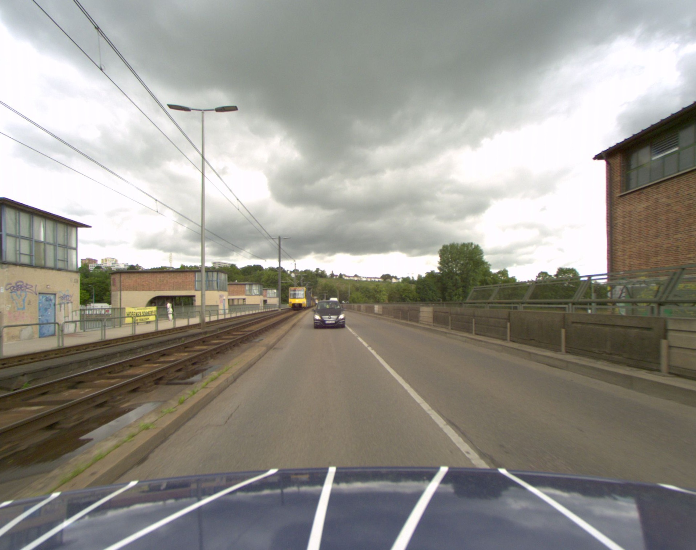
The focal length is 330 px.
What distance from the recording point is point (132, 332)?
1727 cm

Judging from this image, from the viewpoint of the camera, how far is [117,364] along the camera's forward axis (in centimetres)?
797

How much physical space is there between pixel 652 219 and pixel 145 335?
24405mm

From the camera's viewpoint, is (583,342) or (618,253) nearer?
(583,342)

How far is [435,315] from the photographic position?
1553cm

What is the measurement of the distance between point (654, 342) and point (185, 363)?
967cm

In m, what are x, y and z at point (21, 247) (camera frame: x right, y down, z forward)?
(-13.37, -1.12, 13.02)

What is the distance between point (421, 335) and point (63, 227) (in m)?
17.5

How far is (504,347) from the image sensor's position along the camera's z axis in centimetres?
940

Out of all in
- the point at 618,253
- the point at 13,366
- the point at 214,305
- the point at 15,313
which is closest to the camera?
the point at 13,366

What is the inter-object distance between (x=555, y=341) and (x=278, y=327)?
47.4 feet

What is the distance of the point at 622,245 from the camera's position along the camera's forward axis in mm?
16934

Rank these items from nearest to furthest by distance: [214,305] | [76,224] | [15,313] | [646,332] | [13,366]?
[646,332] < [13,366] < [15,313] < [76,224] < [214,305]

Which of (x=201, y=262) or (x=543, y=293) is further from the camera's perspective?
(x=201, y=262)

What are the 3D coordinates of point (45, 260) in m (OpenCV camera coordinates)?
(-13.42, -0.61, 14.11)

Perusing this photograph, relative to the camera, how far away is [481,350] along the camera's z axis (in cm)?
991

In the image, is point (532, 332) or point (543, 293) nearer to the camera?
point (532, 332)

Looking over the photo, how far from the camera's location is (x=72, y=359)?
8.06 meters

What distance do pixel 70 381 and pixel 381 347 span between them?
325 inches

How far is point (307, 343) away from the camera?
41.6 ft

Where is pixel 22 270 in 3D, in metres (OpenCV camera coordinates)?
(-13.24, -0.15, 12.85)

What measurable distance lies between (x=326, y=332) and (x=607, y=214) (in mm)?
15439

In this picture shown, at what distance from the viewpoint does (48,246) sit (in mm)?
14376
